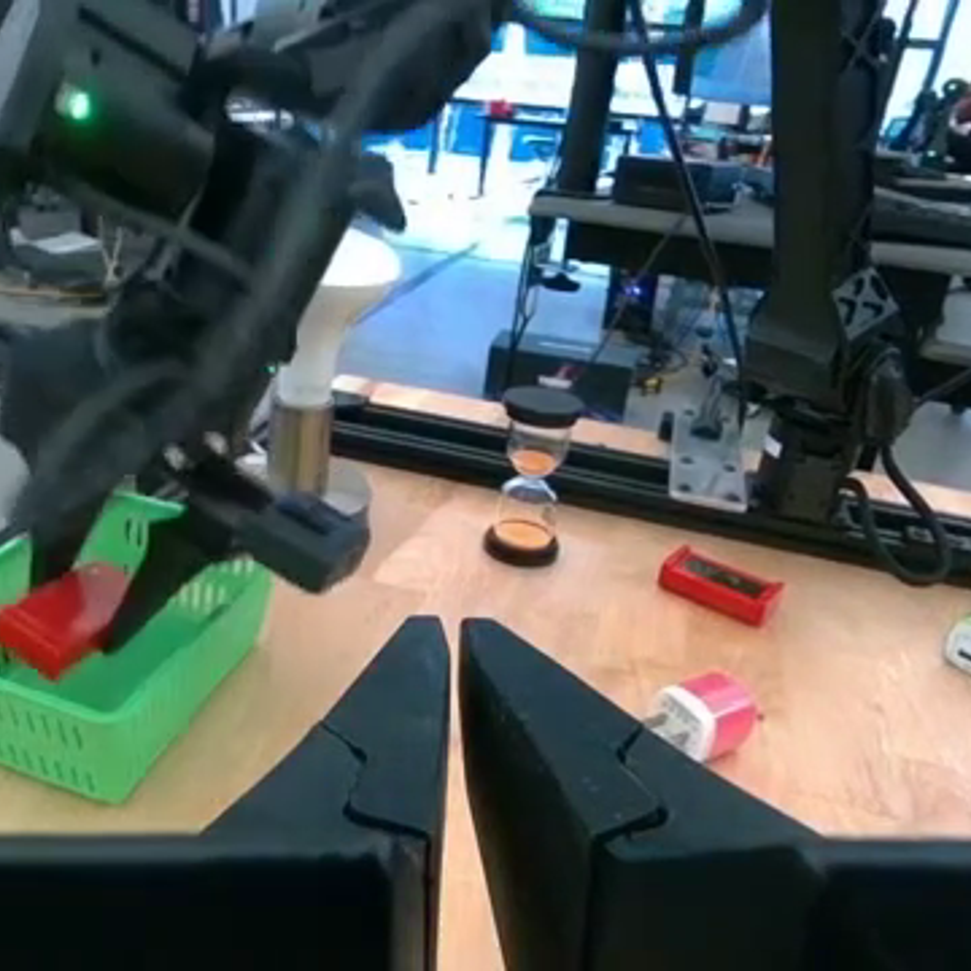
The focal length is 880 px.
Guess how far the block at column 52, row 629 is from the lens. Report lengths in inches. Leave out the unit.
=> 13.1
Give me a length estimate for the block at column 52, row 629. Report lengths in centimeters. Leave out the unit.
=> 5.7
